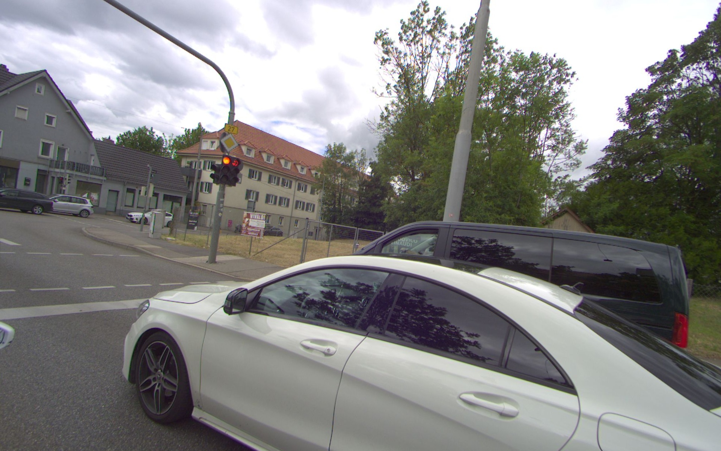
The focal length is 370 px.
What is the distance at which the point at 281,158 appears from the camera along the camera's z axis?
57.9 meters

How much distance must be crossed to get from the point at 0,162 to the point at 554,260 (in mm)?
45289

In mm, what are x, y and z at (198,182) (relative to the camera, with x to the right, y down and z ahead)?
(-22367, -6983, 50773)

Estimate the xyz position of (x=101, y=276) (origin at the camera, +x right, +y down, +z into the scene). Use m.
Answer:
(-5.29, 0.80, 7.54)

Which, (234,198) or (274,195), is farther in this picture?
(274,195)

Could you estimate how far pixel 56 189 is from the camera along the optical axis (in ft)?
116

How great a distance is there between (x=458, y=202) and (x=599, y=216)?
14940 mm

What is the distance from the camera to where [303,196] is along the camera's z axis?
62386 millimetres

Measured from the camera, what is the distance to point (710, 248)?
18.5 m

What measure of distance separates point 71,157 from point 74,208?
1170 centimetres

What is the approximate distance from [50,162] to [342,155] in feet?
94.8

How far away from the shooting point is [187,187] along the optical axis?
161ft

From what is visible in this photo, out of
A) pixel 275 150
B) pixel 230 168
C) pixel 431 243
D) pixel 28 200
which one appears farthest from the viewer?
pixel 275 150

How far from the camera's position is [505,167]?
42.7ft

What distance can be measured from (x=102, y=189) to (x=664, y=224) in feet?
147

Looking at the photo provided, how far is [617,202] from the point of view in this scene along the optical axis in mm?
20087

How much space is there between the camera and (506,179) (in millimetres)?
12938

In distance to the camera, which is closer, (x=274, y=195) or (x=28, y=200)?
(x=28, y=200)

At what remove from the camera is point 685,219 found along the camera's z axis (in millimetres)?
19411

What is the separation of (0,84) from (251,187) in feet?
86.5

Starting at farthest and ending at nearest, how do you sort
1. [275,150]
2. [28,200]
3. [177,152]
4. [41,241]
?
[275,150] > [177,152] > [28,200] > [41,241]

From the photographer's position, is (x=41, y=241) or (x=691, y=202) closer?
(x=41, y=241)

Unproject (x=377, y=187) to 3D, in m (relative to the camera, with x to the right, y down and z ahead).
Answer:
(2.01, -5.86, 47.33)
